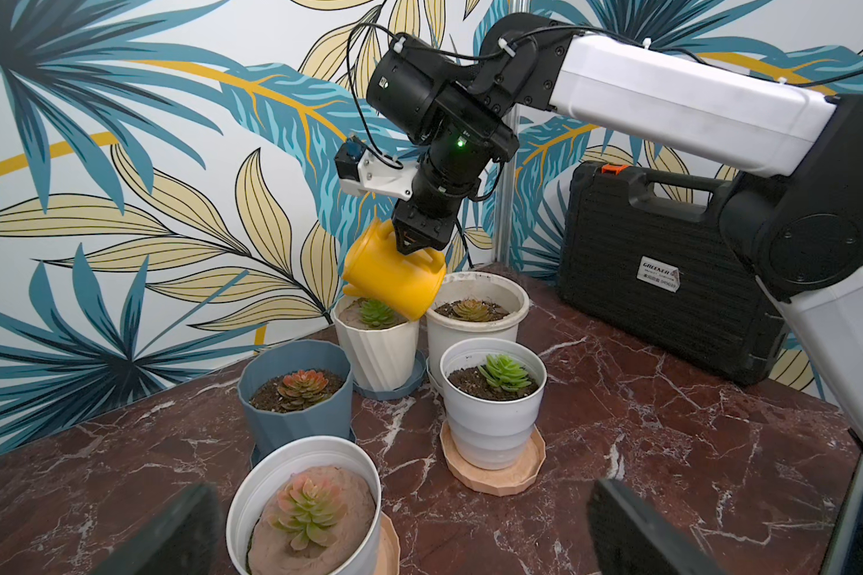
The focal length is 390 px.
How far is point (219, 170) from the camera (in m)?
0.633
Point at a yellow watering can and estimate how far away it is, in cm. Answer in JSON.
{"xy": [393, 282], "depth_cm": 51.4}
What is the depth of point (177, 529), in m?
0.079
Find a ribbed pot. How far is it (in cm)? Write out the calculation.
Location: (379, 351)
Opposite edges: (338, 341), (416, 350)
Apparent size = √((416 - 338)² + (350 - 341)²) = 79 px
Actual size ≈ 11.9 cm
Distance = focal length × actual size / apparent size = 390 × 11.9 / 79 = 58.7 cm
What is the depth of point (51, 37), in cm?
47.7
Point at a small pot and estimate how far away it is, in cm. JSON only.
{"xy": [494, 411], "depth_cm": 43.5}
